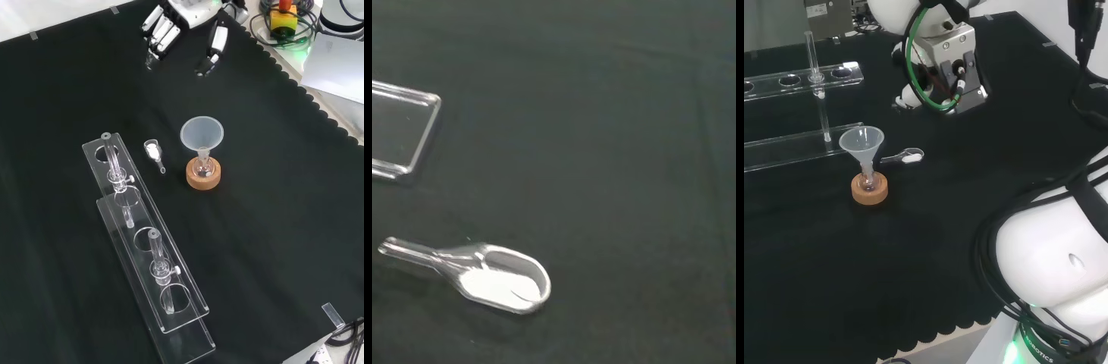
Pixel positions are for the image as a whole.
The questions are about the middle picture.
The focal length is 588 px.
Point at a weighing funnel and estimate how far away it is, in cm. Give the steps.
Pixel: (490, 276)
Opposite edges: (383, 241), (550, 293)
Apparent size = sqrt((550 - 383)^2 + (293 - 241)^2) = 175 px
Physical size: about 10.8 cm
Distance from the camera = focal length * physical size / apparent size = 588 * 10.8 / 175 = 36.3 cm
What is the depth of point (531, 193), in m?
0.417
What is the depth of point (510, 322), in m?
0.344
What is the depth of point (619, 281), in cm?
37.5
